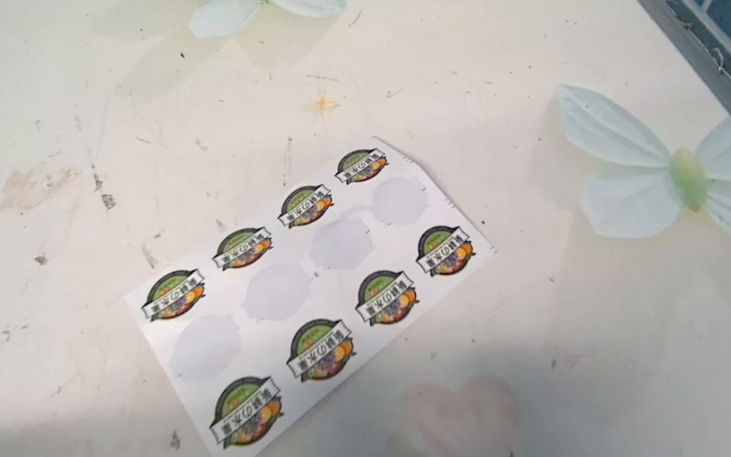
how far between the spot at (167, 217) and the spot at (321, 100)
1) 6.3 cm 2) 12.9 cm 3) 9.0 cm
3
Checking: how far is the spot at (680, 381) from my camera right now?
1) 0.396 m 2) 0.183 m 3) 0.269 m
2
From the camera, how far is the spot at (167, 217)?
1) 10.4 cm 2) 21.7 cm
2
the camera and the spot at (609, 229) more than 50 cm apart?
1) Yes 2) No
2
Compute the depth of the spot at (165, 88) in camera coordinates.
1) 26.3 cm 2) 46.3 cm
1
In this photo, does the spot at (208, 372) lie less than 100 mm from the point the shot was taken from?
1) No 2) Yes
1
